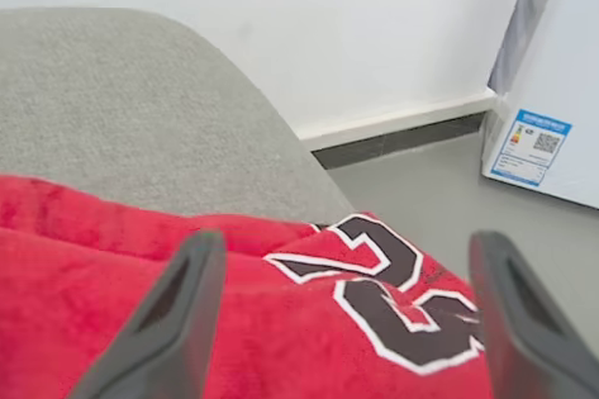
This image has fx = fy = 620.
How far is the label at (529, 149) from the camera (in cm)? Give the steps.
Real size ≈ 9.8 cm
Edge pixels: (515, 180), (546, 116)
Size in pixels = √((546 - 515)² + (180 - 116)²) = 71 px
Distance from the camera = focal length × real size / size in pixels = 620 × 9.8 / 71 = 85.6 cm
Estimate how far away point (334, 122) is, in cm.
77.2
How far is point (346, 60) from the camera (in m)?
0.72
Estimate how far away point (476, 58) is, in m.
0.82
